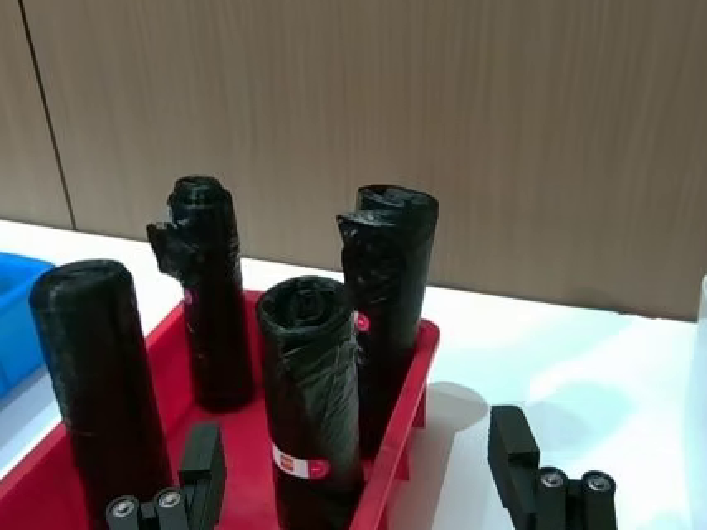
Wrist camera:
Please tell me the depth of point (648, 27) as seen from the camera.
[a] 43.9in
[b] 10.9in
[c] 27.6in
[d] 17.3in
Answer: [d]
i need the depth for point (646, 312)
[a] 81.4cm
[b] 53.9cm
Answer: [b]
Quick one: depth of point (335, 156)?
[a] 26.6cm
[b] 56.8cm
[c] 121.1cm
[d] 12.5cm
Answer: [b]
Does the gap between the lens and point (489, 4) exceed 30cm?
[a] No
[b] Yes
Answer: [b]
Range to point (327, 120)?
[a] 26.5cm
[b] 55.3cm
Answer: [b]
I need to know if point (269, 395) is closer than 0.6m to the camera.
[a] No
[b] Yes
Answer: [b]
